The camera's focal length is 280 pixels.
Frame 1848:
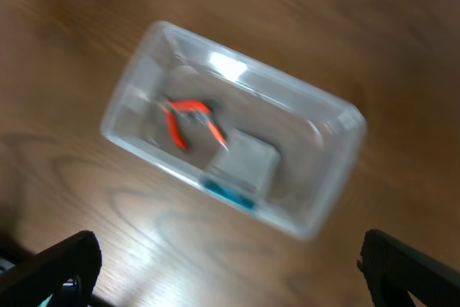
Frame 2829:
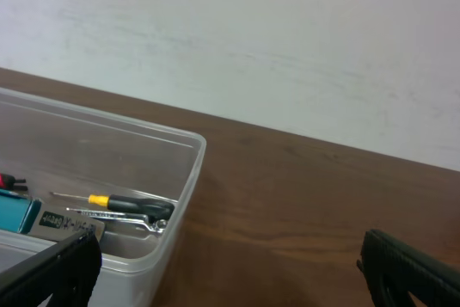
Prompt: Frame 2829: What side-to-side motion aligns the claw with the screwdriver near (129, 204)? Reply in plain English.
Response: 11.2 centimeters left, more or less.

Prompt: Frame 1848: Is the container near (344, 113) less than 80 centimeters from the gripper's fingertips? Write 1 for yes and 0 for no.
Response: 1

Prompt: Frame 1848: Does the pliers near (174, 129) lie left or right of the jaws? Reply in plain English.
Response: That's left.

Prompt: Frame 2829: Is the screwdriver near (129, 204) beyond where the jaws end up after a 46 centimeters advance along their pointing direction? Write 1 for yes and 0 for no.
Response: 0

